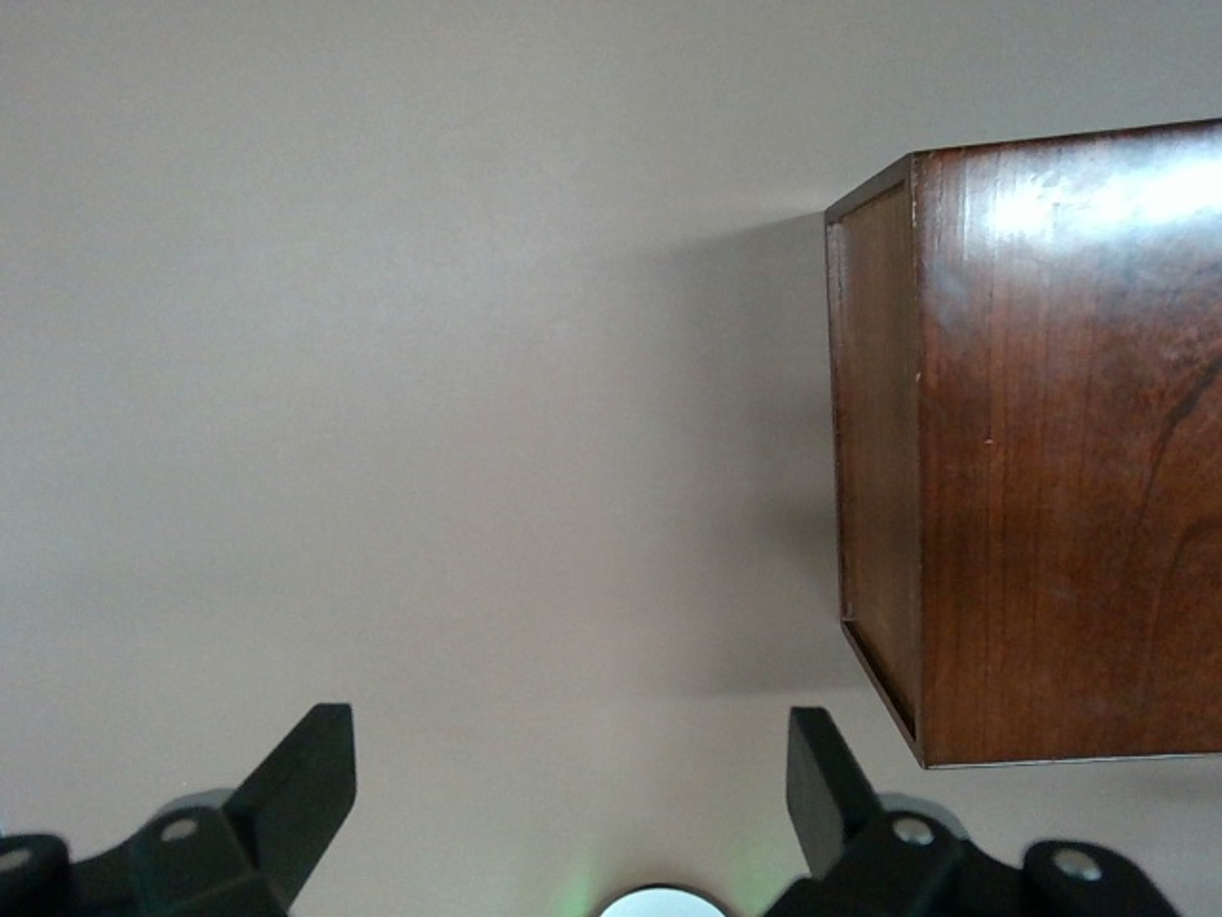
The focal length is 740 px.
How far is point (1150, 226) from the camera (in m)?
0.366
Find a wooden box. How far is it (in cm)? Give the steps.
Position in the image: (1024, 291)
Edges: (1022, 142), (1046, 758)
Span in pixels = sqrt((1046 - 1022)**2 + (758 - 142)**2) = 616 px
Real span ~ 33.8 cm
Depth = focal length * real span / span in pixels = 740 * 33.8 / 616 = 40.6 cm
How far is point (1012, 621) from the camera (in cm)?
41.0
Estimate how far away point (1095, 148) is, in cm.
36.1
